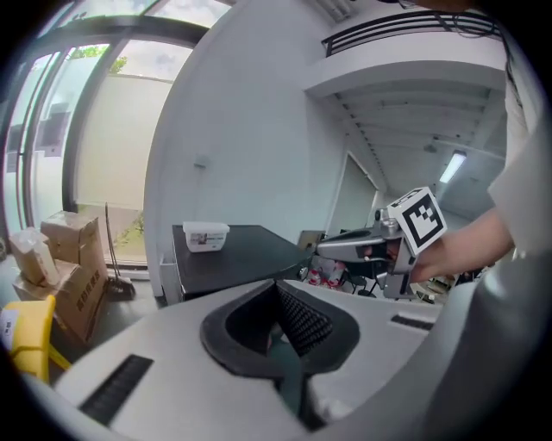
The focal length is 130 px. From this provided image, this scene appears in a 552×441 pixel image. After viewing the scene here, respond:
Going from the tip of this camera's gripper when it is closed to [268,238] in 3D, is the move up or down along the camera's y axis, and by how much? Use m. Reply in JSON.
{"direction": "down", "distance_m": 0.066}

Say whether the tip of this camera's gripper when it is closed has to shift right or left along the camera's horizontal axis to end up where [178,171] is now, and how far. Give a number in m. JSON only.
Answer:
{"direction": "left", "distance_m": 0.695}

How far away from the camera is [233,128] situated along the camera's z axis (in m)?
0.91

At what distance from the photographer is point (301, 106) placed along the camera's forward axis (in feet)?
3.89

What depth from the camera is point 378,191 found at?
430.4 cm

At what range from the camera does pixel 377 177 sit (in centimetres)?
342.0

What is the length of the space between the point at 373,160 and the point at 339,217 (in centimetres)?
178.9

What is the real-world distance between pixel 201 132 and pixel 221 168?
319mm

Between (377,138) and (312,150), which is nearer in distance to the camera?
(312,150)

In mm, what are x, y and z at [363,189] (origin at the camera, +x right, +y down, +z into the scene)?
(2551, -805, 3257)

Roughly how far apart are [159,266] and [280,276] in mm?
1073

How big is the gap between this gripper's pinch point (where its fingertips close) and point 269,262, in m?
0.40

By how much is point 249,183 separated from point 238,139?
39.8 centimetres

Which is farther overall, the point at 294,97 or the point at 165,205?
the point at 294,97

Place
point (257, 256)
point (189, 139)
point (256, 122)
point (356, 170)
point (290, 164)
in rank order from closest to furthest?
point (257, 256) → point (189, 139) → point (256, 122) → point (290, 164) → point (356, 170)

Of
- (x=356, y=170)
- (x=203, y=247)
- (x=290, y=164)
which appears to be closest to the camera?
(x=203, y=247)

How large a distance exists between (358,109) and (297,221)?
1.91 m

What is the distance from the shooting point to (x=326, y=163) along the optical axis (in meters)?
1.71

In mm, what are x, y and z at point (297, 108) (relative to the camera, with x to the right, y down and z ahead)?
(262, -1205, 1175)

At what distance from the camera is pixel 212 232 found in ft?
1.50

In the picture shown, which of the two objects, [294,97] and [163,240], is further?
[294,97]

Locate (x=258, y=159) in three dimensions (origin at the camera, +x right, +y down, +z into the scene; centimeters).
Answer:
(-14.4, -53.1, 112.2)

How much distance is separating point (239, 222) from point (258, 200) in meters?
0.28

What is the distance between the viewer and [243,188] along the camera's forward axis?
1.13 m

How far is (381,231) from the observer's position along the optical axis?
15.9 cm

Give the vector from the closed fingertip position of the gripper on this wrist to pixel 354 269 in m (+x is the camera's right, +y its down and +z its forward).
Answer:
(0.138, 0.039, 0.094)

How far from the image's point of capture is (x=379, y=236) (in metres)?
0.15
